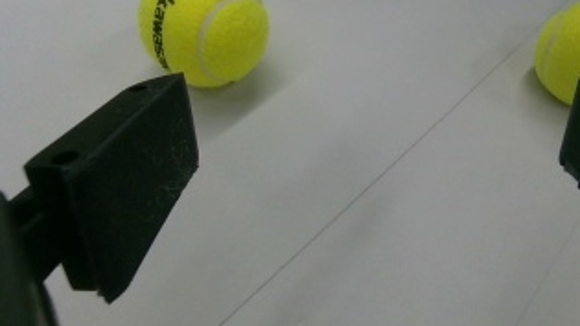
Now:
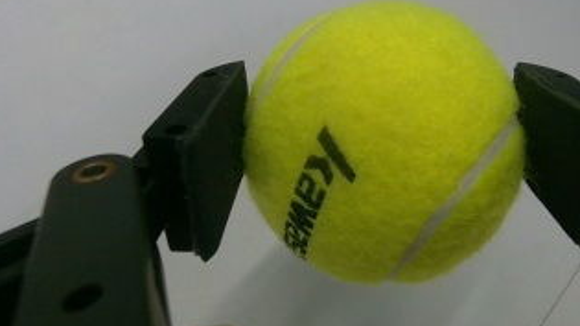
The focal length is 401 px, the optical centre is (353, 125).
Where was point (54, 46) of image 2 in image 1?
out of view
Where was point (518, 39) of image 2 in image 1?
out of view
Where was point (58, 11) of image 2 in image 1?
out of view
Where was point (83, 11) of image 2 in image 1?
out of view
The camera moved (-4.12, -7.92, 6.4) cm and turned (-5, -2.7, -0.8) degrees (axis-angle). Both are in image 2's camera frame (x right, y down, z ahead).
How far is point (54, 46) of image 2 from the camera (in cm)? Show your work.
In image 1: out of view, so can't triangulate
Estimated depth ≈ 20.0 cm
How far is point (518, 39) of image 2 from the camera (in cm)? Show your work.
In image 1: out of view, so can't triangulate
Estimated depth ≈ 23.4 cm
